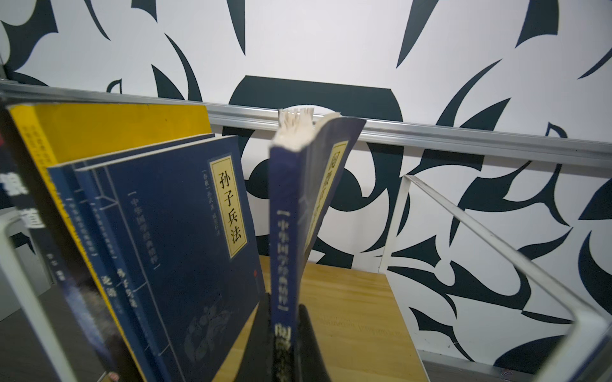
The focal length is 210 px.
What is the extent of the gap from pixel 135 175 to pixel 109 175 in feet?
0.043

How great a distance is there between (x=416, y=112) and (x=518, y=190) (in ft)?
0.690

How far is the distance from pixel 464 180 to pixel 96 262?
464mm

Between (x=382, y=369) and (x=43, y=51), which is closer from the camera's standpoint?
(x=382, y=369)

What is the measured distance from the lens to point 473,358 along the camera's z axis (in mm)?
459

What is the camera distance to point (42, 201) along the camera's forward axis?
0.112m

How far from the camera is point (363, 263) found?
436 mm

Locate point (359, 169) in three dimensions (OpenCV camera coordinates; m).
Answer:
(0.117, -0.038, 0.376)

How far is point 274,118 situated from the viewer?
335 mm

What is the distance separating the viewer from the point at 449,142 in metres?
0.309

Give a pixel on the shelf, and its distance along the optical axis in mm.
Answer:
[358, 298], 286 mm

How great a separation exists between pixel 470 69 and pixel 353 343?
1.224ft

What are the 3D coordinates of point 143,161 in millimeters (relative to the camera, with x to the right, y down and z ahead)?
(-89, -18, 129)

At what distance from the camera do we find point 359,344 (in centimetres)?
23.0

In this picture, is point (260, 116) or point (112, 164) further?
point (260, 116)

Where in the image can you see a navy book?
[281, 215]

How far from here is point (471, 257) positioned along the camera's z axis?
397 millimetres

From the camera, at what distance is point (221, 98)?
365 mm

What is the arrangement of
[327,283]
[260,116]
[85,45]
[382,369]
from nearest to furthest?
[382,369], [327,283], [260,116], [85,45]
